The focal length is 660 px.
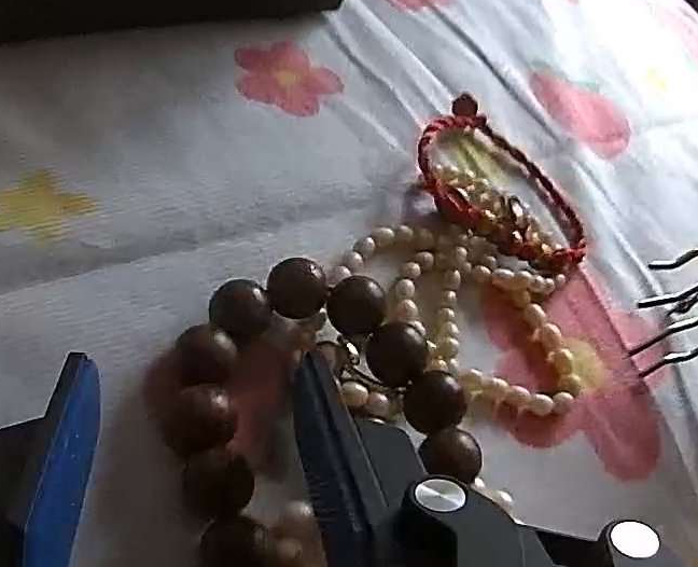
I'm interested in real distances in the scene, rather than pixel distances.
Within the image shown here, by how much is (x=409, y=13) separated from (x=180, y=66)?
105 mm

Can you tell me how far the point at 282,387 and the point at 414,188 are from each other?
0.077 m

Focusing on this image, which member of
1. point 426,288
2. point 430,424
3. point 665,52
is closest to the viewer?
point 430,424

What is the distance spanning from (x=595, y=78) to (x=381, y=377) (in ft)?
0.643

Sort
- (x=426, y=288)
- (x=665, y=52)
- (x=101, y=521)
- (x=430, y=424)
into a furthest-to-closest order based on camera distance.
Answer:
1. (x=665, y=52)
2. (x=426, y=288)
3. (x=430, y=424)
4. (x=101, y=521)

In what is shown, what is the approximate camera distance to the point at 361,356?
0.479 feet

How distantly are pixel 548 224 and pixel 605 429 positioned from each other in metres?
0.068

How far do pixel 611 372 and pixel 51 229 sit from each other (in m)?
0.156

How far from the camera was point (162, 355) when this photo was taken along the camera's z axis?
0.458ft

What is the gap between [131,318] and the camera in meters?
0.141

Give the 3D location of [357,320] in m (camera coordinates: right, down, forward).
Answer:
(0.002, 0.008, 0.147)

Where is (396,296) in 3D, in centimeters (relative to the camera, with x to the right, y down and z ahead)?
(1.2, 0.3, 16.7)

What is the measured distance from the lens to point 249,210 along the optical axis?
0.169m

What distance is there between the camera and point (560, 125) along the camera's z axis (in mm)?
238

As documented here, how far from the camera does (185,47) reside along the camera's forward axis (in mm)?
195

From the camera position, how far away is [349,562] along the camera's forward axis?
7.9 cm

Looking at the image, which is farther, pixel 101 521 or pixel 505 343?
pixel 505 343

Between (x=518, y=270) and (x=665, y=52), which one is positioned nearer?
(x=518, y=270)

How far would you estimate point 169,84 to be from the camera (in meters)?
0.185

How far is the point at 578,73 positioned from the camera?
0.875ft

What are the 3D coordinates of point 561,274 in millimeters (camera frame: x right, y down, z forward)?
(63, -1, 190)

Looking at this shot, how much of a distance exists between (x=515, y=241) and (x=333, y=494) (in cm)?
11.2

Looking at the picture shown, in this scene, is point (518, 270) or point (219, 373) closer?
point (219, 373)
